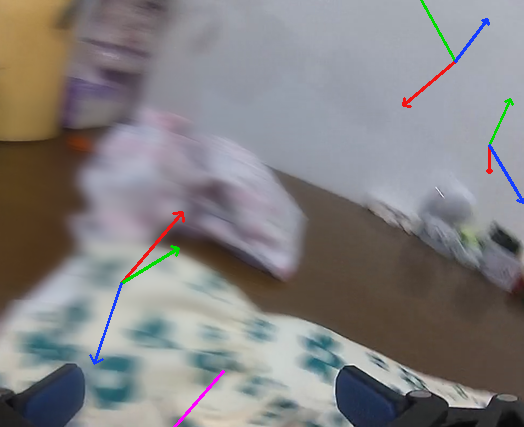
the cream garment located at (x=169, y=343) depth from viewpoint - 19.5 centimeters.
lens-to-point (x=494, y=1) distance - 60.5 centimeters.
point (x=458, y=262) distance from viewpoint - 70.1 centimeters.
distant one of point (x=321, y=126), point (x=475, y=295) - Point (x=321, y=126).
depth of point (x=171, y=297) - 21.3 centimeters.
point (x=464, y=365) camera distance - 36.2 centimeters.
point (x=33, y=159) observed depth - 40.7 centimeters.
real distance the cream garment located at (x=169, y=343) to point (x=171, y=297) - 2.8 centimeters.
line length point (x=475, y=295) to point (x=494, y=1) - 56.2 centimeters.
